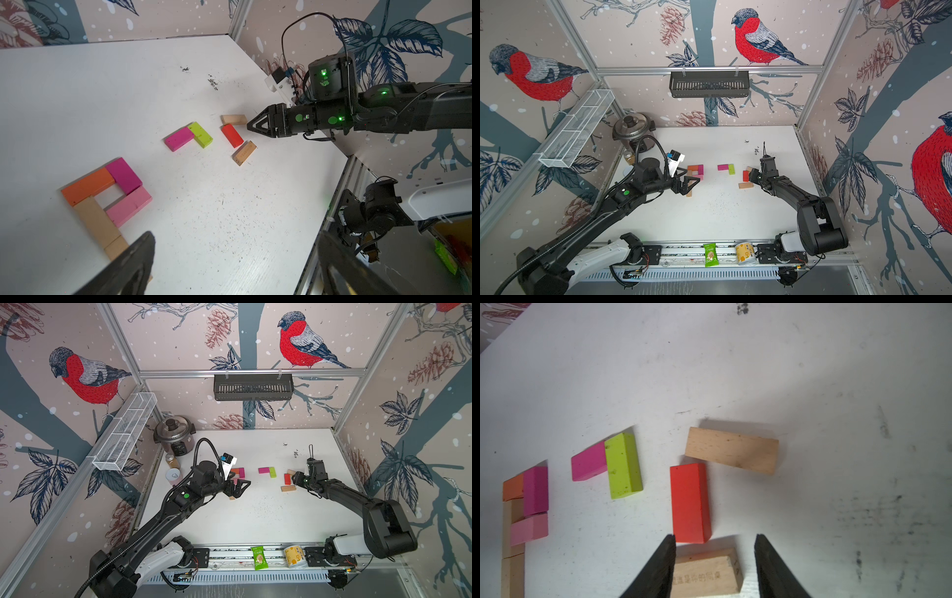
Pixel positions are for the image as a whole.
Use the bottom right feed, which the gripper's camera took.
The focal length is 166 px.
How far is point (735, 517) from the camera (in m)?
0.138
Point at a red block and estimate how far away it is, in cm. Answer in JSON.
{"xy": [690, 504], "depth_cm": 13.9}
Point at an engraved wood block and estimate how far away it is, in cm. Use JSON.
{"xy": [706, 574], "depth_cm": 12.7}
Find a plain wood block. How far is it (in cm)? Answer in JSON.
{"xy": [731, 451], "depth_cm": 13.0}
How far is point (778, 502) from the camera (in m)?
0.127
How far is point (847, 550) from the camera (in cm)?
10.9
